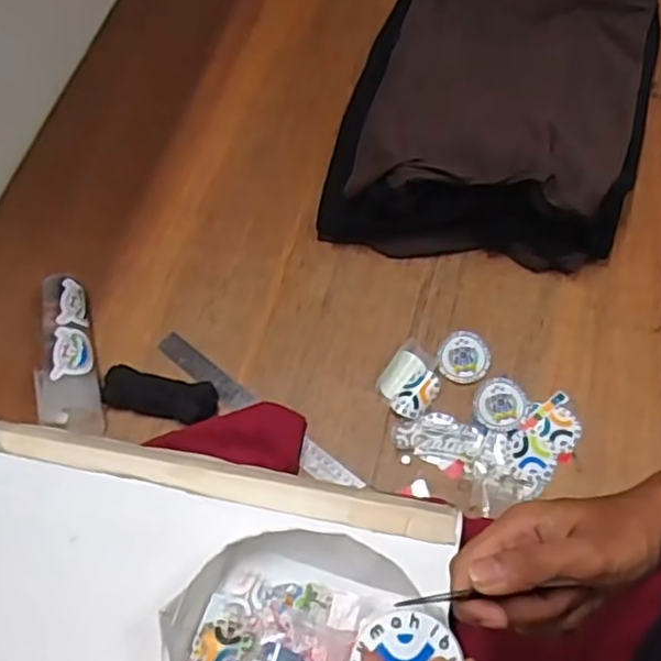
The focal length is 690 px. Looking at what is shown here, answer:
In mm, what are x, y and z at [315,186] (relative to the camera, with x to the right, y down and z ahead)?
(-19, -197, 956)

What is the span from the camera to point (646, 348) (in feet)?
2.507

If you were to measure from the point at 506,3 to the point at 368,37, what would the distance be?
250 millimetres

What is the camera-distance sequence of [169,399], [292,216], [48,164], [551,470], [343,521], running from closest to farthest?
[343,521] < [551,470] < [169,399] < [292,216] < [48,164]

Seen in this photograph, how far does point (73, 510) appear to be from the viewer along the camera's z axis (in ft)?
1.952

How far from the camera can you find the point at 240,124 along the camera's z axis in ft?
3.296

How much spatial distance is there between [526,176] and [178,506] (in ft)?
1.588

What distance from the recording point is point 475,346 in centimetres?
79.1

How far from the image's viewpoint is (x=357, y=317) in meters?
0.838

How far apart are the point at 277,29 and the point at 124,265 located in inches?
18.93

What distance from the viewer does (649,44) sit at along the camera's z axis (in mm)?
939

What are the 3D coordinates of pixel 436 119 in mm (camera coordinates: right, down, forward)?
(126, -250, 808)

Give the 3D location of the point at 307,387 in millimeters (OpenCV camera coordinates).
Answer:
(-25, 65, 805)

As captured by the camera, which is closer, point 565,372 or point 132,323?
point 565,372

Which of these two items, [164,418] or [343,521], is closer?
[343,521]

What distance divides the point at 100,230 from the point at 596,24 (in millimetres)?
753

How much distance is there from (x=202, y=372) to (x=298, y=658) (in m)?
0.397

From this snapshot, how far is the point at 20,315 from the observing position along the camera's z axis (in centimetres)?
92.3

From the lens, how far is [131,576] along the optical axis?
56.5 centimetres

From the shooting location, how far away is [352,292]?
2.802ft

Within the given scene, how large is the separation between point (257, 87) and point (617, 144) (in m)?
0.550

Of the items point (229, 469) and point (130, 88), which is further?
point (130, 88)

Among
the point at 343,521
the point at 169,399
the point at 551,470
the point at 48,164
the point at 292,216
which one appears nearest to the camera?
the point at 343,521
